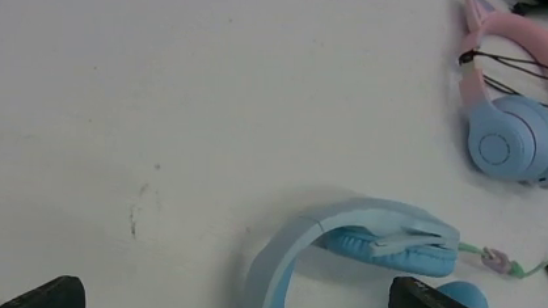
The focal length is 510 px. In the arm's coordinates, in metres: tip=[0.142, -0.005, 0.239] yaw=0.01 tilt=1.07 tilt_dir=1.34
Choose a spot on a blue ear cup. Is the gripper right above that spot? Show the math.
Blue ear cup: pixel (511, 140)
Where the gripper would land: (111, 293)
Offset right in the image: about 0.361 m
Offset up in the image: about 0.146 m
Image right, in the arm's axes = (cos(yaw), sin(yaw)) = (cos(0.01), sin(0.01)) = (1.000, 0.010)
Image up, in the arm's axes = (-sin(yaw), cos(yaw)) = (-0.010, 1.000)
Move = offset right * image right + offset up * image up = 0.361 * (1.000, 0.010) + 0.146 * (-0.010, 1.000) = (0.360, 0.150) m
New position = tip + move = (0.142, -0.005) + (0.360, 0.150) = (0.502, 0.145) m
Length of the move = sqrt(0.360^2 + 0.150^2) = 0.390 m
Lined up (within 0.02 m)? 0.390 >= 0.02, so no
